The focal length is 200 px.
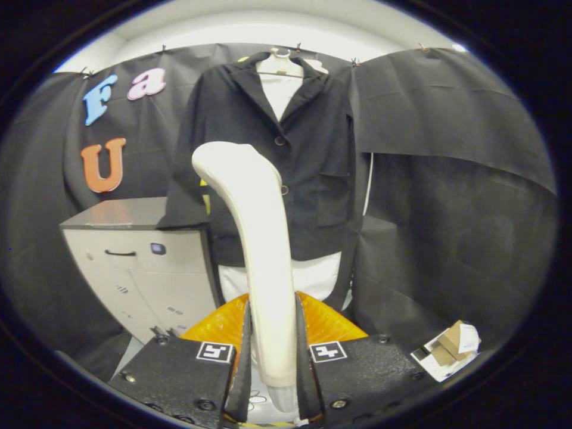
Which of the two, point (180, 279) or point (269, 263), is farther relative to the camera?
point (180, 279)

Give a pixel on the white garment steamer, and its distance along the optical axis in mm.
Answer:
(256, 238), 110 mm

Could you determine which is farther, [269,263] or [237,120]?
[237,120]

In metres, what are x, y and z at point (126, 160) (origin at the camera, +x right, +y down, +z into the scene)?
(-0.540, -0.221, 0.475)

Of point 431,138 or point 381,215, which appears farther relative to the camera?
point 381,215

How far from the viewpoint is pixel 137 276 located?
0.374 meters

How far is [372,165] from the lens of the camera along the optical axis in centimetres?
89.8

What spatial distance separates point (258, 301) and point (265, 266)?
0.023 meters

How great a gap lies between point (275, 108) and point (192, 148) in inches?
7.52

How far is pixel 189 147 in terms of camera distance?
34.0cm

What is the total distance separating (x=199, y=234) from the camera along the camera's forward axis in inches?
15.19

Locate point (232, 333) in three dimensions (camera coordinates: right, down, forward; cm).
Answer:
(-2.6, 6.7, 7.6)

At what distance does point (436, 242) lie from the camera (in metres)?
0.613

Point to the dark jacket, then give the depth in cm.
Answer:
[274, 157], 37.3 cm

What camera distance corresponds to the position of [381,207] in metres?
0.891

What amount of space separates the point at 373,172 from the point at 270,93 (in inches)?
29.45

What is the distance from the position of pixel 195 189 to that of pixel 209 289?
295 millimetres

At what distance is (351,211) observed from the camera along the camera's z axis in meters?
0.499

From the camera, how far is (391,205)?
0.829m

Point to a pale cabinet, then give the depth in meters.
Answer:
(145, 274), 0.379 meters

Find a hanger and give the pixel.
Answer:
(280, 62)
